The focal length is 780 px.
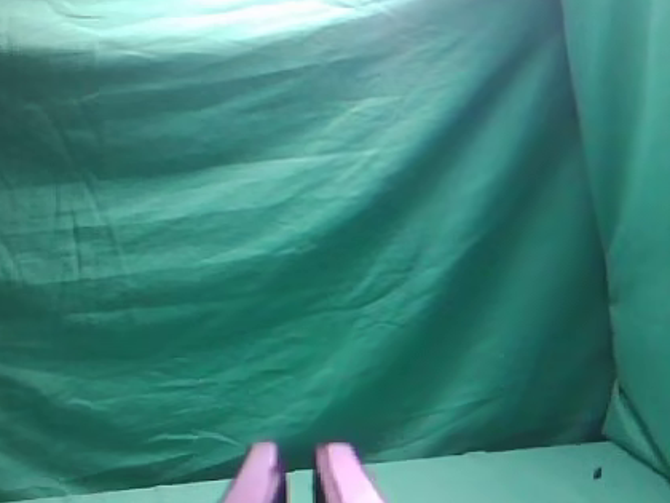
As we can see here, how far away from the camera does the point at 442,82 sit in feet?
2.413

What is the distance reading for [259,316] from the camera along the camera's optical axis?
753 millimetres

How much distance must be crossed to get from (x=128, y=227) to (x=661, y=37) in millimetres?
478

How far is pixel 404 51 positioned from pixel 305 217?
0.585 ft

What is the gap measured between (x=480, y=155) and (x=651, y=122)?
0.574ft

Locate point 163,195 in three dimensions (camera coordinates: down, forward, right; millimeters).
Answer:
(-54, 744, -164)

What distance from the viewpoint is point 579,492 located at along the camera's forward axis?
604 mm

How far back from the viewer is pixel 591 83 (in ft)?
2.250

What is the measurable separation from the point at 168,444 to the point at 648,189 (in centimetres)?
48.6

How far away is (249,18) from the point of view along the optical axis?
730 millimetres

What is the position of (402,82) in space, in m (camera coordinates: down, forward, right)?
(-0.157, 0.737, 0.063)

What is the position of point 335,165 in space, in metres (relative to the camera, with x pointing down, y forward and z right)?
(-0.082, 0.745, 0.001)

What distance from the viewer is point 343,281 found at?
752 mm

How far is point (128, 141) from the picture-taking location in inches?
29.01

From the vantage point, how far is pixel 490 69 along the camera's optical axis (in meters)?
0.734

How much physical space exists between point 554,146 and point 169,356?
1.357 ft

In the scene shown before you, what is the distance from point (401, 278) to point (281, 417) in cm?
17.7

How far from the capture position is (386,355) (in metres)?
0.750
